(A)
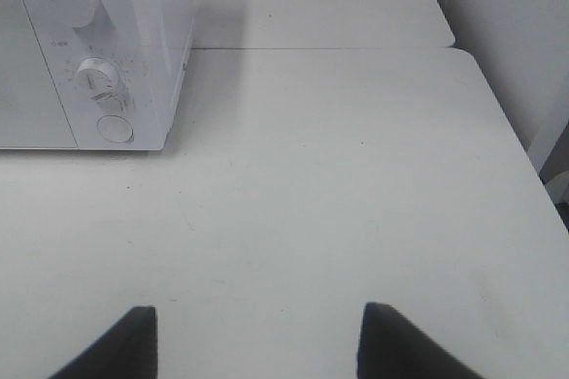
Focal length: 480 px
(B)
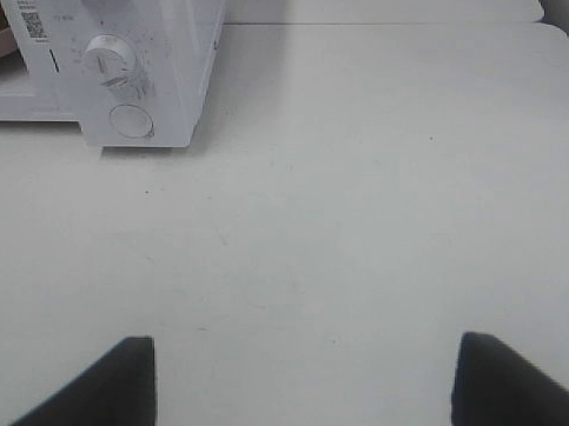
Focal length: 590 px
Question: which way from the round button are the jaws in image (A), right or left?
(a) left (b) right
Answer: (b) right

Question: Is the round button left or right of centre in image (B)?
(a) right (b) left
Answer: (b) left

